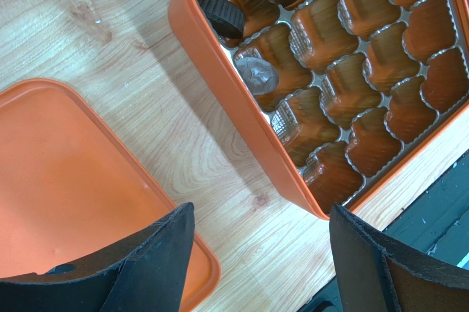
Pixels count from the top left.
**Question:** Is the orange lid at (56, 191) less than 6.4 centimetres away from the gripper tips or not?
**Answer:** no

